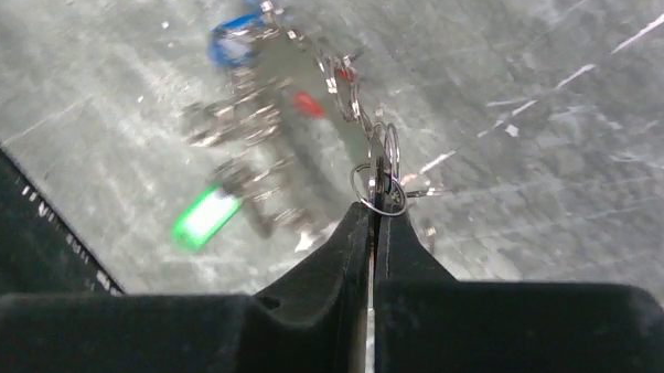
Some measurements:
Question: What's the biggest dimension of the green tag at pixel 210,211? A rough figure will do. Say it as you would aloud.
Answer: four centimetres

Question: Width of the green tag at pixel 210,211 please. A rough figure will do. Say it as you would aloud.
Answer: two centimetres

